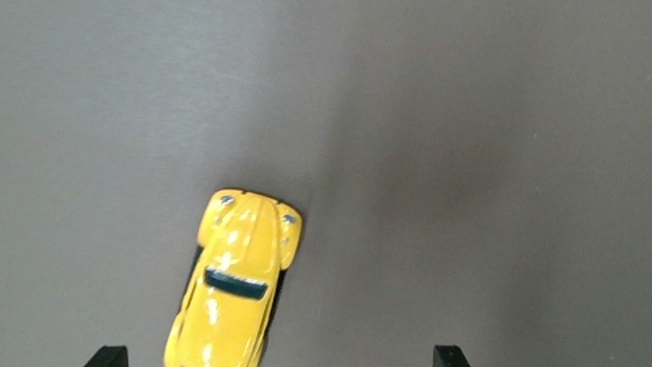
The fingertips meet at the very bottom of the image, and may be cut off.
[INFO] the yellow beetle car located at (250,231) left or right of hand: left
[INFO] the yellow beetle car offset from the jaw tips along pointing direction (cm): 7.0
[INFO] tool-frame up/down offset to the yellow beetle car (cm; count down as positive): -2.4
